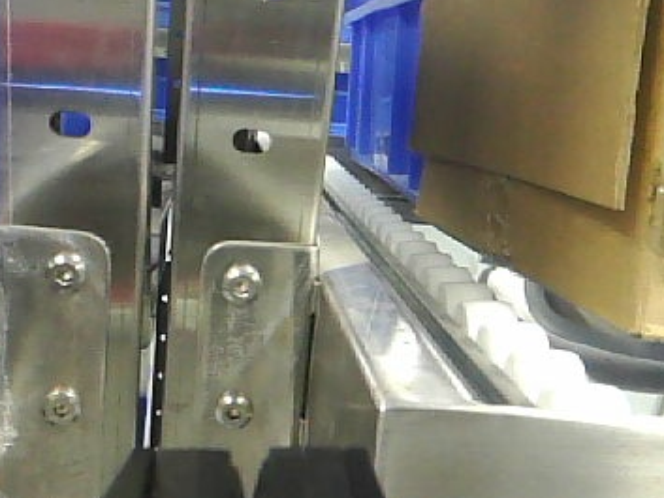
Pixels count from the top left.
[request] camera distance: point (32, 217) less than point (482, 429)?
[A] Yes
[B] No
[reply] B
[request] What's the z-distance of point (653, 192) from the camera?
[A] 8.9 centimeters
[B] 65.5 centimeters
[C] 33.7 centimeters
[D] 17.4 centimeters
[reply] C
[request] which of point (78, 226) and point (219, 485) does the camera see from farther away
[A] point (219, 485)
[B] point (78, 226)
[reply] B
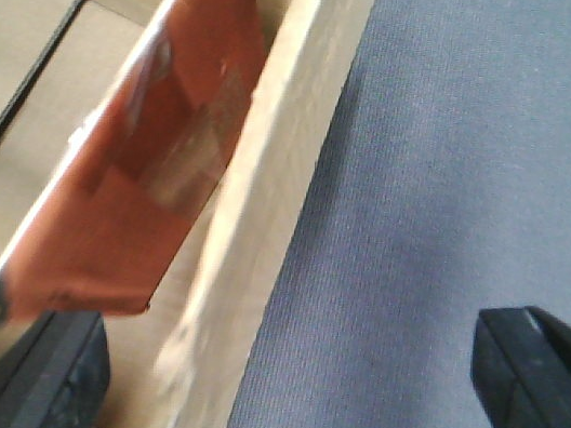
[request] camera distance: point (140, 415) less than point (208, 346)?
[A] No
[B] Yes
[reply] A
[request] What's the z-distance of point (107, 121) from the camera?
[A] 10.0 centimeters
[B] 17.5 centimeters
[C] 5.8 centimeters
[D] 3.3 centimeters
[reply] B
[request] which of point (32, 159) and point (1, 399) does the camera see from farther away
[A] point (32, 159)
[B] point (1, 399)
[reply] A
